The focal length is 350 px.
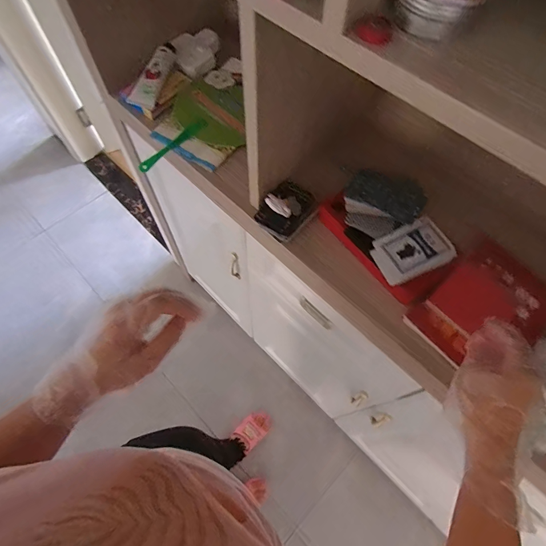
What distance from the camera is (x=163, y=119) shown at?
66.9 cm

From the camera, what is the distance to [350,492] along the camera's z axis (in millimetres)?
1153

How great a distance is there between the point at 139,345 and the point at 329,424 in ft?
3.78

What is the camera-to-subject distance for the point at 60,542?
0.19 metres

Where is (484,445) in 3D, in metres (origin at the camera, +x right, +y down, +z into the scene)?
(0.182, 0.148, 0.300)

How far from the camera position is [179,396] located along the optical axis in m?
1.40

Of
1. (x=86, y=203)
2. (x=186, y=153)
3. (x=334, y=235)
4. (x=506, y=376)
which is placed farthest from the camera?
(x=86, y=203)

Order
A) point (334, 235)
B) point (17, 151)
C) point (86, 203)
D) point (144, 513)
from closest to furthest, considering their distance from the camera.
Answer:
point (144, 513), point (334, 235), point (86, 203), point (17, 151)

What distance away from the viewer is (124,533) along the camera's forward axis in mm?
207

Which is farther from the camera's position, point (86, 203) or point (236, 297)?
point (86, 203)

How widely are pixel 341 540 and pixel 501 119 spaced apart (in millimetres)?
1226

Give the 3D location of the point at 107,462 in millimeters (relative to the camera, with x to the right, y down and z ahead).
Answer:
(-116, 132, 244)

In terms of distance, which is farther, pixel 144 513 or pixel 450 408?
pixel 450 408

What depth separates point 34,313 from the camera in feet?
5.12

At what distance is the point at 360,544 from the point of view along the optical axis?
104.6 centimetres

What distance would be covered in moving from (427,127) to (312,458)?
1.16 m

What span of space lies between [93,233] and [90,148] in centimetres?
63.3

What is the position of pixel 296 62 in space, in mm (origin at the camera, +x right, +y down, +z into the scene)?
(27, -244, 396)

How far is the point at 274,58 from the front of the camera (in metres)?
0.37

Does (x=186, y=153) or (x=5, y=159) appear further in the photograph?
(x=5, y=159)

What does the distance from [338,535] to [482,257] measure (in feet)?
3.31

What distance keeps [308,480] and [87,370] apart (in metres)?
1.16

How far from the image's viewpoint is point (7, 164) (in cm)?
205.3
